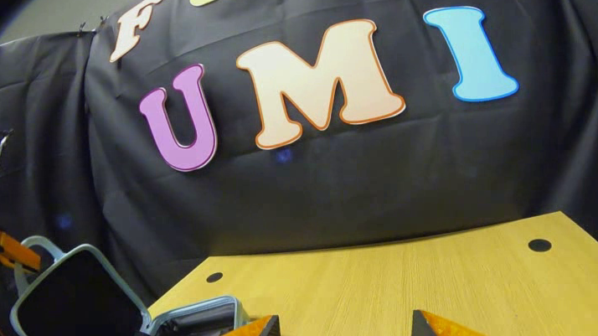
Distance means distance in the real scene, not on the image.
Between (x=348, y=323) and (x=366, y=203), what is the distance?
0.324m

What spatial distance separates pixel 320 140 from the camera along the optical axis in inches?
24.45

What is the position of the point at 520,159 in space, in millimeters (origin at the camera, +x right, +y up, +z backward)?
(518, 46, -480)

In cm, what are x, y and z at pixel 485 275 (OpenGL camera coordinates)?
(34.9, -22.3, -37.8)

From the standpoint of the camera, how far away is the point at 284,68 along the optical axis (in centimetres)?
62.9

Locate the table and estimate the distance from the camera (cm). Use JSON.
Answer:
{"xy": [410, 281], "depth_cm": 44.7}

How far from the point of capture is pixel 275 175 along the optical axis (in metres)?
0.668

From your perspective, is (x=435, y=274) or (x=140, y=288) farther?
(x=140, y=288)

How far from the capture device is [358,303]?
434 mm

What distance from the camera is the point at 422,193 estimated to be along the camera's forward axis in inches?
22.62

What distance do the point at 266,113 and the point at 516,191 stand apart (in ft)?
2.155

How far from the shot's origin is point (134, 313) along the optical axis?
0.384 meters

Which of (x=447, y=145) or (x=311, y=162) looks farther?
(x=311, y=162)

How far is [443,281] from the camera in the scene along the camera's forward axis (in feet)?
1.358

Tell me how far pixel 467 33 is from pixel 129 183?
1.138 metres

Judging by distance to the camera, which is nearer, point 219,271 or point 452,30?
point 452,30

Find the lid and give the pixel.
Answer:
(75, 314)

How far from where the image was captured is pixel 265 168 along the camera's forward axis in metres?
0.672

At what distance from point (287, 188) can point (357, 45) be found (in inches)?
17.11
